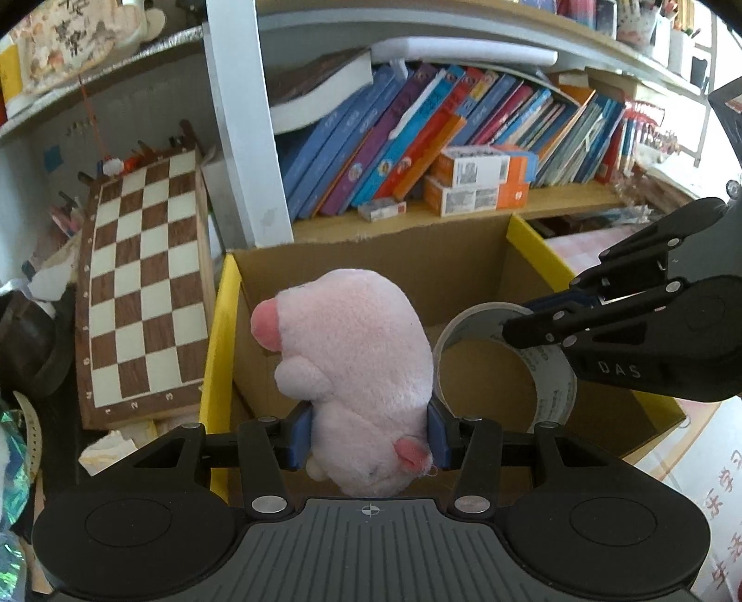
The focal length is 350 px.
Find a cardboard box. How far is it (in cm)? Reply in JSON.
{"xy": [417, 259], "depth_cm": 26.9}
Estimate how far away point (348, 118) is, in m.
0.353
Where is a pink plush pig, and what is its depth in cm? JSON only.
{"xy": [353, 371], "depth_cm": 12.7}
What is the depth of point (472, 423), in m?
0.100
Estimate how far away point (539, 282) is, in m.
0.238
